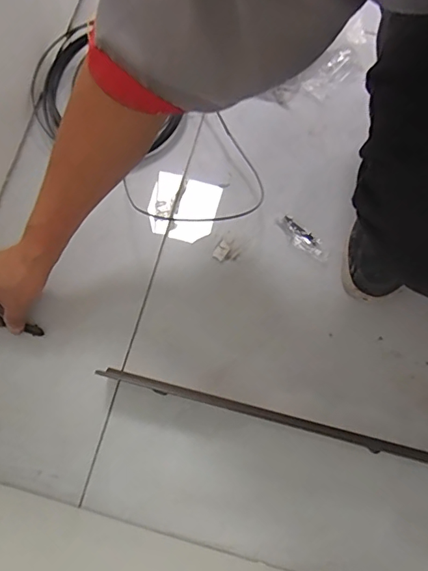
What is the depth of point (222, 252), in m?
0.616
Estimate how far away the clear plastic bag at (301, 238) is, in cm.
61.5
